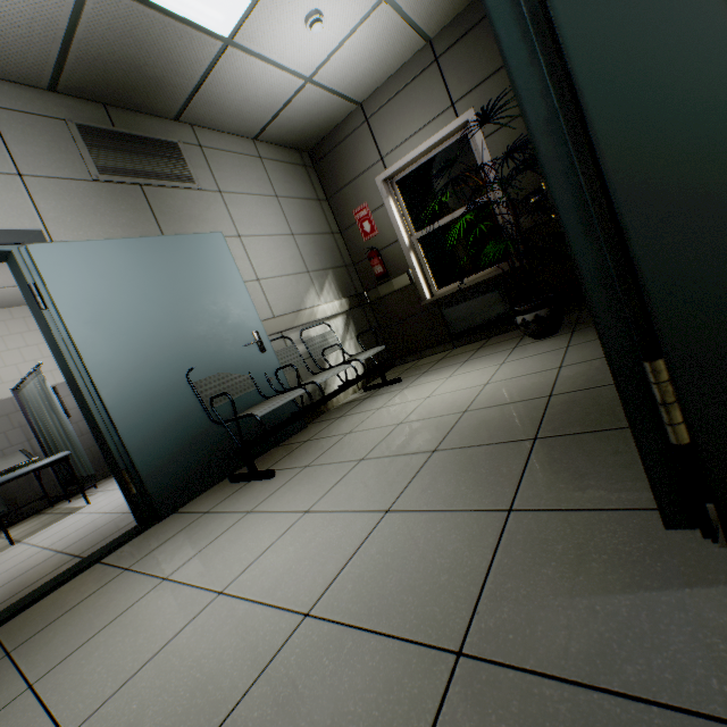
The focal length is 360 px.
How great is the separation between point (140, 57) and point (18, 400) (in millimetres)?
5459

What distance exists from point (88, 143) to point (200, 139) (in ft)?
3.82

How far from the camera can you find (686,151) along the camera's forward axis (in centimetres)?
60

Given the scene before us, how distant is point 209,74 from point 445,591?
164 inches

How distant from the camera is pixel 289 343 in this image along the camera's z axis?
13.1 feet

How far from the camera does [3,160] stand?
246cm

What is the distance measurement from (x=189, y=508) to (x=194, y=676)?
1.80 m

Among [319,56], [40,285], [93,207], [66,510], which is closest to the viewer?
[40,285]

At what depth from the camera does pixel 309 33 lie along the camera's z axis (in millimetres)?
3207

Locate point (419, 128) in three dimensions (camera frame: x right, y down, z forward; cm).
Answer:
(66, -275, 426)

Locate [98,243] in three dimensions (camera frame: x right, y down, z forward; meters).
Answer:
(-1.93, -0.87, 2.65)

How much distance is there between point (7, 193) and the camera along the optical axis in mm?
2428

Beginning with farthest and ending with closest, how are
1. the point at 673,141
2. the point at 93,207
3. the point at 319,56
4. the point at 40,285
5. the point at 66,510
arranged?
the point at 66,510 > the point at 319,56 > the point at 93,207 > the point at 40,285 > the point at 673,141

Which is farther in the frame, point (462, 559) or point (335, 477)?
point (335, 477)

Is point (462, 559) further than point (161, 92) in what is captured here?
No

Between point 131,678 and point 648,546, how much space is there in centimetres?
152

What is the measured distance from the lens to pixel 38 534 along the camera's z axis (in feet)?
13.0

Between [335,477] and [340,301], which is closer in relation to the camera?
[335,477]

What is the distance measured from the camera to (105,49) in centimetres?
263

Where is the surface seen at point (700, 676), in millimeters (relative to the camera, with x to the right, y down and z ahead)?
(546, 507, 589)

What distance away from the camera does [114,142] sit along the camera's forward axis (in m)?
3.06

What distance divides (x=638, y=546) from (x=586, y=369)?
1.48 meters

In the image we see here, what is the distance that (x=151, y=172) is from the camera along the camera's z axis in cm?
325
